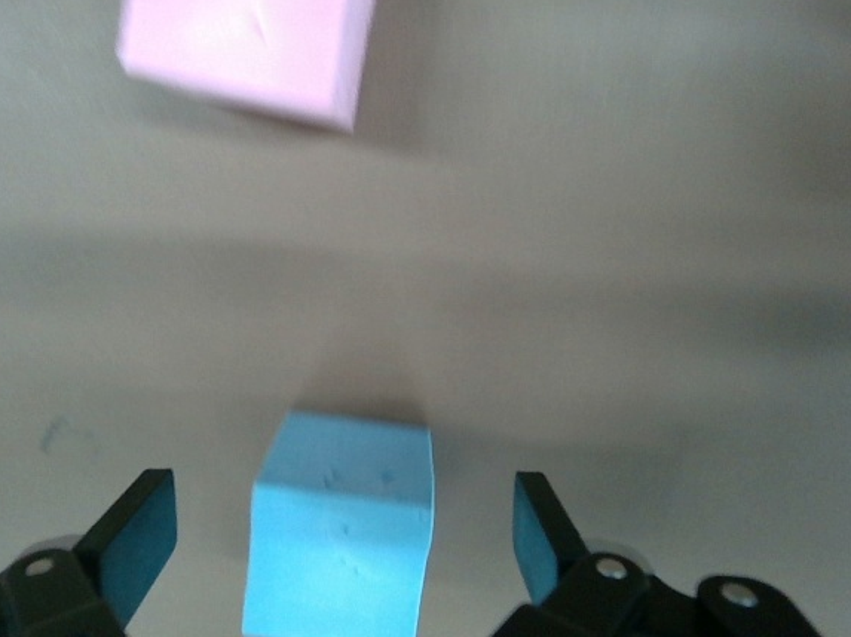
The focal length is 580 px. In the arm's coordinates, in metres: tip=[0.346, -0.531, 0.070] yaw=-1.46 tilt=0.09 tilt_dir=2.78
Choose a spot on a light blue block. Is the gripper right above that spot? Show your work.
Light blue block: at (343, 489)
Spot straight below the gripper: (363, 404)
Gap right in the picture ≈ -0.003 m
Gap up in the picture ≈ -0.010 m
Picture right, in the arm's axes = (cos(yaw), sin(yaw)) = (cos(-1.46), sin(-1.46)) = (0.111, -0.994)
Picture up, in the arm's axes = (-sin(yaw), cos(yaw)) = (0.994, 0.111)
Move = gap right × picture right + gap up × picture up = -0.003 × (0.111, -0.994) + (-0.010) × (0.994, 0.111) = (-0.010, 0.002) m
New position = tip + move = (0.346, -0.531) + (-0.010, 0.002) = (0.336, -0.529) m
Length of the move = √((-0.010)² + 0.002²) = 0.010 m
Lined up (within 0.02 m)? 0.010 < 0.02, so yes
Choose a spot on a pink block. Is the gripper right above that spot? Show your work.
Pink block: at (248, 17)
Spot straight below the gripper: (363, 404)
Gap right in the picture ≈ -0.024 m
Gap up in the picture ≈ 0.136 m
Picture right, in the arm's axes = (cos(yaw), sin(yaw)) = (cos(-1.46), sin(-1.46)) = (0.111, -0.994)
Picture up, in the arm's axes = (-sin(yaw), cos(yaw)) = (0.994, 0.111)
Move = gap right × picture right + gap up × picture up = -0.024 × (0.111, -0.994) + 0.136 × (0.994, 0.111) = (0.133, 0.039) m
New position = tip + move = (0.346, -0.531) + (0.133, 0.039) = (0.479, -0.492) m
Length of the move = √(0.133² + 0.039²) = 0.139 m
Lined up (within 0.02 m)? 0.139 ≥ 0.02, so no
